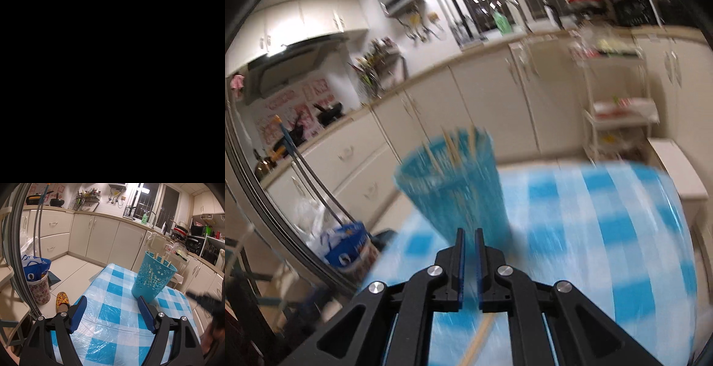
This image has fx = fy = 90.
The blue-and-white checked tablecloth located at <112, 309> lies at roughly 23.0 cm from the camera.
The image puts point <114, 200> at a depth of 124.4 cm.
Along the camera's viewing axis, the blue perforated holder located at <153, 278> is 23.8 cm out.
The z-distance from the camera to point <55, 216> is 71.8 cm.
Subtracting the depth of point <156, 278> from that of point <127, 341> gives -7.7 cm.
